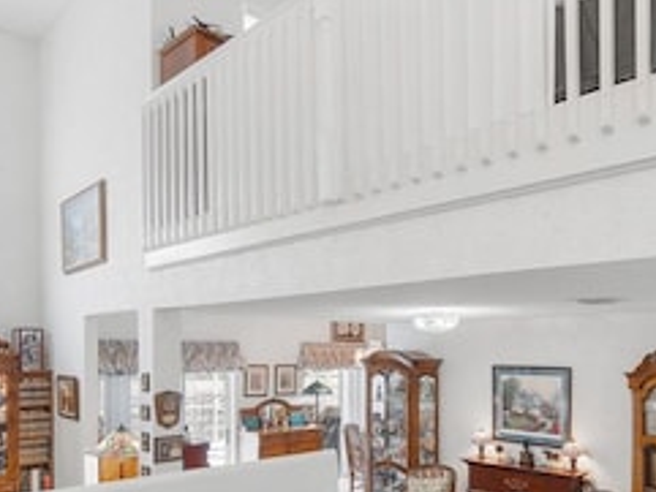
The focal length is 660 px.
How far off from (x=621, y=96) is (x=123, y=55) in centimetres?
429

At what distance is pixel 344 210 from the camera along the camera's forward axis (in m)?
2.97

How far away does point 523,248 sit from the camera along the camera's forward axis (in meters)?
2.28

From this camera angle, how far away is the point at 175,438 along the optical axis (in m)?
4.54

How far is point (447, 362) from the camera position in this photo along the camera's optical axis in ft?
21.2

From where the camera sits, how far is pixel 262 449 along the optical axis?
571 centimetres

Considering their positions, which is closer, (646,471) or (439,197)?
(439,197)

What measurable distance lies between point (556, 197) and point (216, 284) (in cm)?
228

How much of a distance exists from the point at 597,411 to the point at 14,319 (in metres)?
5.45

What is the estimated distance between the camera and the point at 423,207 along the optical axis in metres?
2.62

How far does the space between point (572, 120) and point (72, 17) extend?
545cm

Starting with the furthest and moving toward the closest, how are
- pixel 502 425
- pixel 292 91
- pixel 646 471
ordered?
pixel 502 425
pixel 646 471
pixel 292 91

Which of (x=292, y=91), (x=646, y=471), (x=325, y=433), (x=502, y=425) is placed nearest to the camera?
(x=292, y=91)

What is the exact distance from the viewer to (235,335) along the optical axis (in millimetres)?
5925

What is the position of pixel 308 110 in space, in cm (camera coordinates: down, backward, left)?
(-58, -320, 7)

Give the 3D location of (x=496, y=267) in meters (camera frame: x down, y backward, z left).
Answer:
(0.09, -2.35, -0.61)

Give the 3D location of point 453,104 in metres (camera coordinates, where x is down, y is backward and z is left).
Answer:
(-0.49, -2.55, -0.47)

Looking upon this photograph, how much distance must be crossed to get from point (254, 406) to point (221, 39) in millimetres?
3115

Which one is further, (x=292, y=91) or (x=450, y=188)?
(x=292, y=91)

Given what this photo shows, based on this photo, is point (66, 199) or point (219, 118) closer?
point (219, 118)

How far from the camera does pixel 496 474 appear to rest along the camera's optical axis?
222 inches

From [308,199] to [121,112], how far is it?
2827 mm

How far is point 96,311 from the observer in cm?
551
